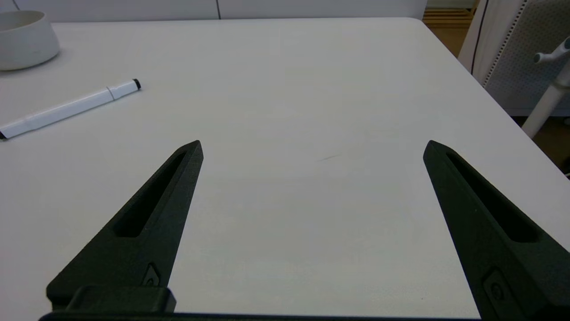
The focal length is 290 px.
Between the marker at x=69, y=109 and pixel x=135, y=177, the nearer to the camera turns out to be pixel x=135, y=177.
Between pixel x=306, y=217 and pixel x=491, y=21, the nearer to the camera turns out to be pixel x=306, y=217.
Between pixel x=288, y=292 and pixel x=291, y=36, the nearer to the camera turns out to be pixel x=288, y=292.
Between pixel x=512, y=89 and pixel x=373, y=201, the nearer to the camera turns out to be pixel x=373, y=201.
